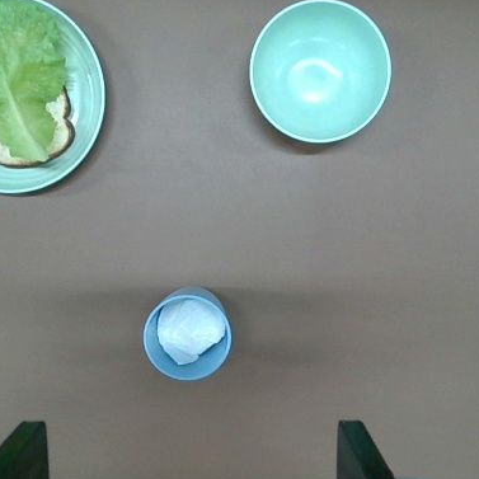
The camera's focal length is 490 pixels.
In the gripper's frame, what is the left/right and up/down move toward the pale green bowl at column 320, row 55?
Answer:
4.3 inches right and 8.9 inches up
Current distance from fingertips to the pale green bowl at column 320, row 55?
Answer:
17.3 inches
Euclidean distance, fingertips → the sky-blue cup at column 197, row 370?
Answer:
12.0 inches
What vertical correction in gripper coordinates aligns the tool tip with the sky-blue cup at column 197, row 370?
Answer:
3.2 inches down
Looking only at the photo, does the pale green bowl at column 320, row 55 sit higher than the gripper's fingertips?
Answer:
yes
